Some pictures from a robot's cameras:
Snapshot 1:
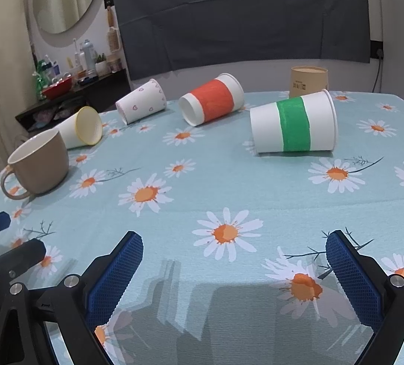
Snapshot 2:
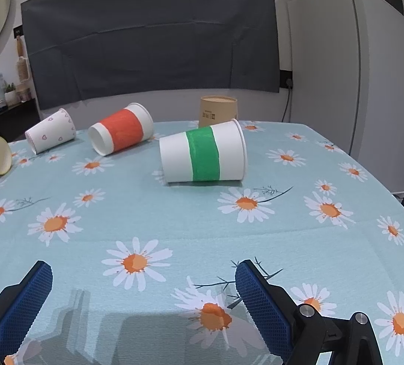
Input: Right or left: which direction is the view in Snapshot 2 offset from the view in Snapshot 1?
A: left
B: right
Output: B
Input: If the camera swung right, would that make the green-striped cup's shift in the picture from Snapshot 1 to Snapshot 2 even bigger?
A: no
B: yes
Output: B
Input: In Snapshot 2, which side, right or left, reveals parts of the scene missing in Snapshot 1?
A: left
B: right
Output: B
